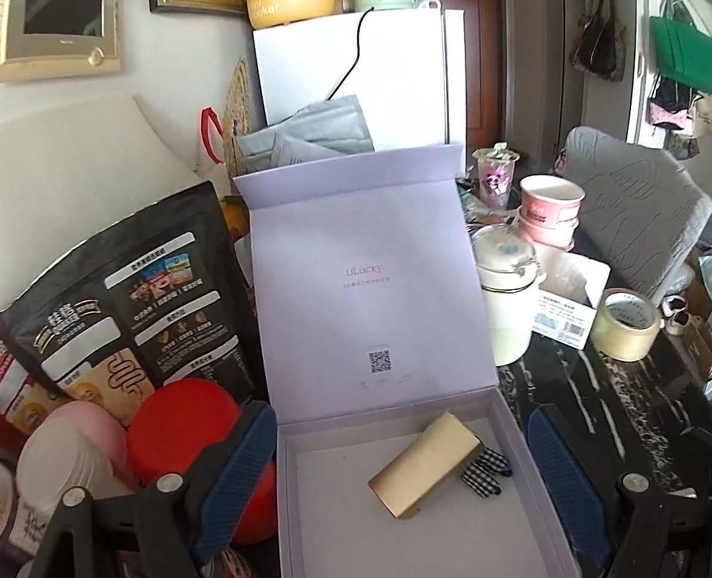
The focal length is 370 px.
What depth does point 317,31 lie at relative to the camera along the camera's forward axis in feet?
2.350

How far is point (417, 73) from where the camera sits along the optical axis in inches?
30.79

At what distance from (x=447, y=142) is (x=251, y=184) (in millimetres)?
705

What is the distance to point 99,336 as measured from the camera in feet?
0.841

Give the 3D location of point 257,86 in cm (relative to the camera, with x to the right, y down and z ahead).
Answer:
(-27.4, -53.9, 86.0)

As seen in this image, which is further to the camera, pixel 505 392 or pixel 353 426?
pixel 505 392

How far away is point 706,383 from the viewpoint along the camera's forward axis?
3.179 ft

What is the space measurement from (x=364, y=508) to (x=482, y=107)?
12.858ft

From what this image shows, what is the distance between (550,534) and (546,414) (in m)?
0.230

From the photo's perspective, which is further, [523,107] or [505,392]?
[523,107]

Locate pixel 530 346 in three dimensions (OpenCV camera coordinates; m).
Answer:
(0.229, 0.076, 0.445)

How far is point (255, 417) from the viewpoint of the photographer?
0.099 m

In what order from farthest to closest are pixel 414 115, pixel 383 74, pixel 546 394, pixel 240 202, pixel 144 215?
pixel 414 115
pixel 383 74
pixel 240 202
pixel 546 394
pixel 144 215

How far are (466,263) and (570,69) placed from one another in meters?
2.854

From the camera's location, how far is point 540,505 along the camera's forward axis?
246 millimetres

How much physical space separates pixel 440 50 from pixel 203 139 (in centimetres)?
58.2

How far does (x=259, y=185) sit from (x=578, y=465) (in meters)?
0.346

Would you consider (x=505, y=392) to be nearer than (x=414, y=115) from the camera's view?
Yes

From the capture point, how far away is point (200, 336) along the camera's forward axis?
12.08 inches

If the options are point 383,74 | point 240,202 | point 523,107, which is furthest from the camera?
point 523,107

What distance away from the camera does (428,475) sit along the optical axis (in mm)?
279

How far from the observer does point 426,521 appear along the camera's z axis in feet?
0.944

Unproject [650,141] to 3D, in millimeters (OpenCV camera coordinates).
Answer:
(1464, -788, 1338)
